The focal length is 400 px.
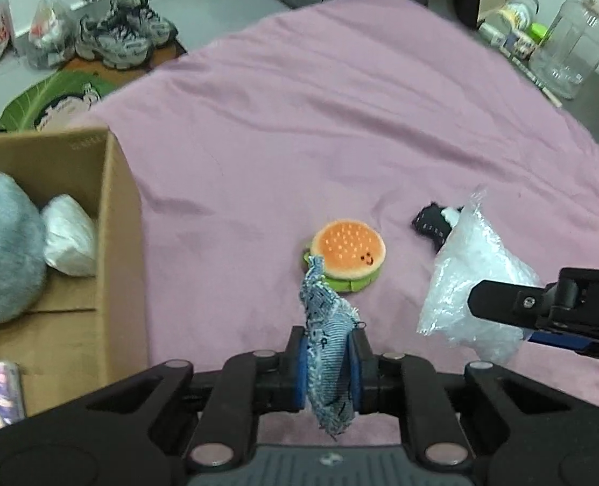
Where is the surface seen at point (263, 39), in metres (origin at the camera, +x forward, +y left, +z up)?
(0.395, 0.042, 0.220)

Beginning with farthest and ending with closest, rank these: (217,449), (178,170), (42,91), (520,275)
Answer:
(42,91)
(178,170)
(520,275)
(217,449)

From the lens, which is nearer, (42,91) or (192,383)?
(192,383)

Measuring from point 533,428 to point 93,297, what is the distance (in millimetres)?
250

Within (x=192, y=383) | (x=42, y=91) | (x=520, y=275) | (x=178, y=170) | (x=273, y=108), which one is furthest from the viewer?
(x=42, y=91)

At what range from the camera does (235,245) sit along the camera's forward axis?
282 mm

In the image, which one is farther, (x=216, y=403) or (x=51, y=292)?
(x=51, y=292)

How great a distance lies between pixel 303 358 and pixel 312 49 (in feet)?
1.224

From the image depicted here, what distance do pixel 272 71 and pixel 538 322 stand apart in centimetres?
33.0

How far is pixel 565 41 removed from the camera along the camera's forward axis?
20.58 inches

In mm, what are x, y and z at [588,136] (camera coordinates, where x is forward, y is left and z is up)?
(452, -411, 155)

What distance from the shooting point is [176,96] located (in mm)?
328

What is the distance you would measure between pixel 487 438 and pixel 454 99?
419mm

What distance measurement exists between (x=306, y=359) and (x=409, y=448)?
2.36 inches

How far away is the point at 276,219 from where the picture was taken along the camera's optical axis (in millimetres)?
298

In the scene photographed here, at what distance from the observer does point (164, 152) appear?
303 millimetres

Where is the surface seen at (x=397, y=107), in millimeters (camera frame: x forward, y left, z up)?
(379, -97, 136)

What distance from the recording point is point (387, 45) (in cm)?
43.3

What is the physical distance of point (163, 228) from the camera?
0.915 ft

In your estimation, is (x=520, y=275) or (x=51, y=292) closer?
(x=520, y=275)

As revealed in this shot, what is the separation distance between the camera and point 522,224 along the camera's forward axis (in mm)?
347

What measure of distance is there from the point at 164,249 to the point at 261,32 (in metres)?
0.278

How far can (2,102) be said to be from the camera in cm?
81.6
